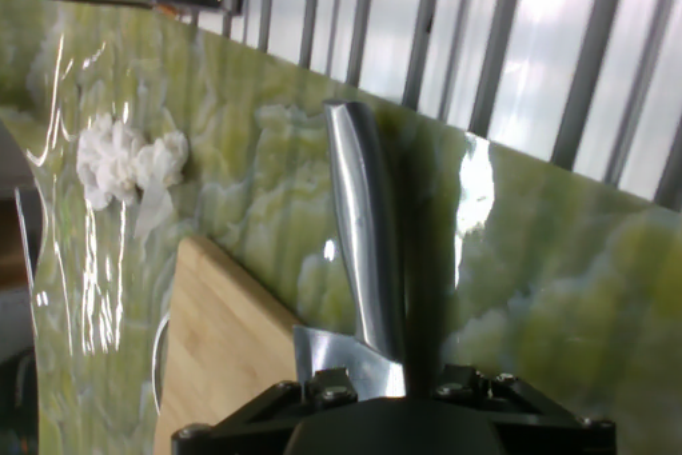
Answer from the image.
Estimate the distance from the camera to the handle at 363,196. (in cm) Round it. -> 26
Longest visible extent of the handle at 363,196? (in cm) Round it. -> 11
